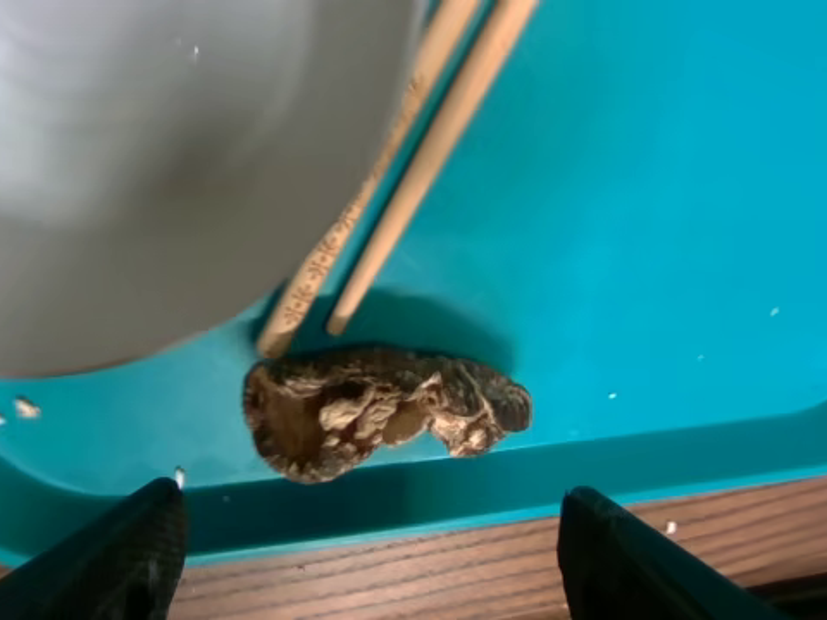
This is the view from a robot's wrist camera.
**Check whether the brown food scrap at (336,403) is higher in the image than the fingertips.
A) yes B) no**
A

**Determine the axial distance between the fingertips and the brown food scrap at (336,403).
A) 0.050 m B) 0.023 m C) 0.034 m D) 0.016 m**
C

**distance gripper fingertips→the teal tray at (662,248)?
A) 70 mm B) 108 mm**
B

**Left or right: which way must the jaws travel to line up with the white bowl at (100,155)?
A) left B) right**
A

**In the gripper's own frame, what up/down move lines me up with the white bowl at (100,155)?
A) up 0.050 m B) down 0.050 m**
A

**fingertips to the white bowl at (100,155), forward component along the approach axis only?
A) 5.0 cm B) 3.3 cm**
A

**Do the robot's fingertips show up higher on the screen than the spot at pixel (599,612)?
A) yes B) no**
A

